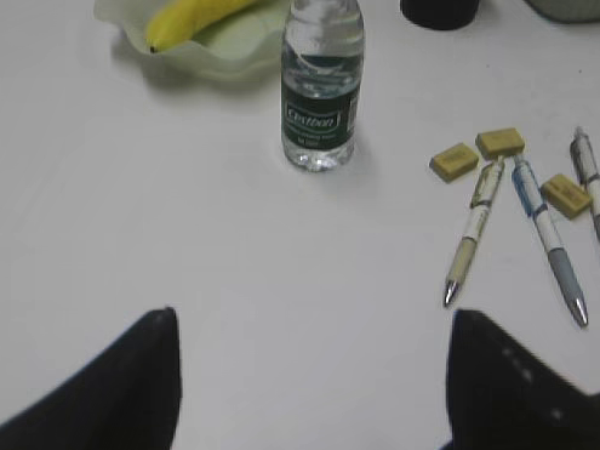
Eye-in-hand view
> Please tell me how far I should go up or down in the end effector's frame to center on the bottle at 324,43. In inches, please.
1 in up
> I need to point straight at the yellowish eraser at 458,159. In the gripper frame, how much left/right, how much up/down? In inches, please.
5 in right, then 3 in down
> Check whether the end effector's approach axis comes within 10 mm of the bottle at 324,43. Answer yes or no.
no
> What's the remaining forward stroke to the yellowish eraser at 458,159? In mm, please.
346 mm
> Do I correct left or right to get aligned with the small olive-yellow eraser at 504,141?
right
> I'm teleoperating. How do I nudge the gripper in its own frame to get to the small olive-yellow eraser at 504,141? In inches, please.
6 in right, then 2 in down, then 14 in forward
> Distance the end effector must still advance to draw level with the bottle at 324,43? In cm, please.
30 cm
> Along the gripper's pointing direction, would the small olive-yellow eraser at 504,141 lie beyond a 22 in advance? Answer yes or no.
no
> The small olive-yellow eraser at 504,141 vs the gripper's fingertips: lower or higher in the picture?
higher
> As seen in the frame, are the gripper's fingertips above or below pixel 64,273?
below
